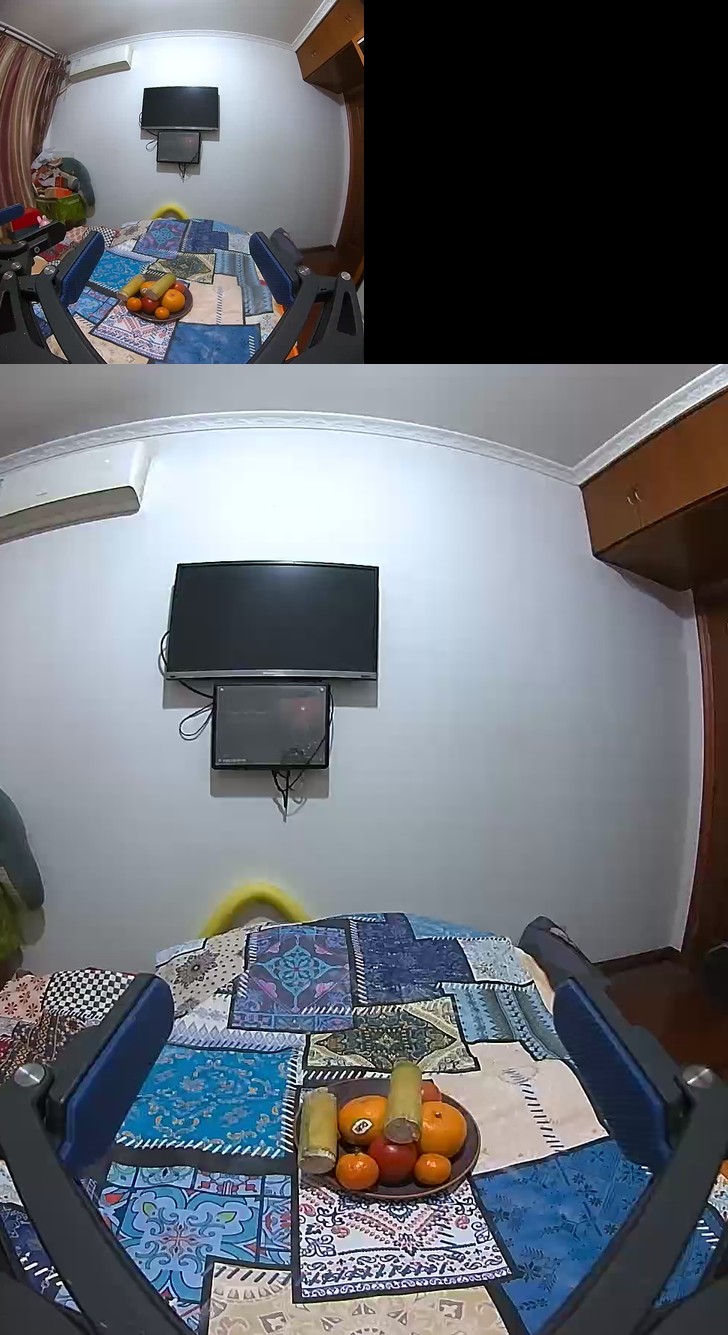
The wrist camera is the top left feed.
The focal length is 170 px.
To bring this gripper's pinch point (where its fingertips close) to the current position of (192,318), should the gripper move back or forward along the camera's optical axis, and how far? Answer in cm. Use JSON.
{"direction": "forward", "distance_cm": 21.1}

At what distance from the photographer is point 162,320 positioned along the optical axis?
1.031 feet

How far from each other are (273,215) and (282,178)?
0.39 m

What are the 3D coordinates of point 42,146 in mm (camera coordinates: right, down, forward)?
(-1751, -462, 1631)

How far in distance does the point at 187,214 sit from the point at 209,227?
0.80m

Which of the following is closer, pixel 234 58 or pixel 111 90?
pixel 234 58

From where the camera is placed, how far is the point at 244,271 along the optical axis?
60.1 cm

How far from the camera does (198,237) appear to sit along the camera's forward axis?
0.80 m

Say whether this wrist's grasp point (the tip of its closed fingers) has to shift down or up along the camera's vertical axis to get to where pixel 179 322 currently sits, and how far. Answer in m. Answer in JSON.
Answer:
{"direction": "down", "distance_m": 0.311}

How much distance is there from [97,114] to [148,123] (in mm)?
665

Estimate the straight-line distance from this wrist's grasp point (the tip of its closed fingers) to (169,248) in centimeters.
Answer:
66.7

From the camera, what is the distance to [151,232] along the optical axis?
2.680 ft

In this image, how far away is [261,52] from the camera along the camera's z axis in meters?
1.39

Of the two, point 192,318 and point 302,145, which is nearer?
point 192,318

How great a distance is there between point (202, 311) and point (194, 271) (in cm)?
23.4

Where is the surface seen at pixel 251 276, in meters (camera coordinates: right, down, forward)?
(0.274, 0.364, 0.562)

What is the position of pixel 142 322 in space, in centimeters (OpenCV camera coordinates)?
(-9.2, 34.0, 30.9)

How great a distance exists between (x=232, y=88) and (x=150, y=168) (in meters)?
1.15

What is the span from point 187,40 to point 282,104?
1246 millimetres

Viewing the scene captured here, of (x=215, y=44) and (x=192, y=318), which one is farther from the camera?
(x=215, y=44)

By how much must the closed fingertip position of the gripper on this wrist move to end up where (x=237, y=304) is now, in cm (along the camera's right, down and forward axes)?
(15.7, 29.2, 23.9)

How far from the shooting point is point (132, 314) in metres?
0.33

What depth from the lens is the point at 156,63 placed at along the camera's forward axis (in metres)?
1.53

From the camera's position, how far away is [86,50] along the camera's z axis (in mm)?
1518

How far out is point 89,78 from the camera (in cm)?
163.5
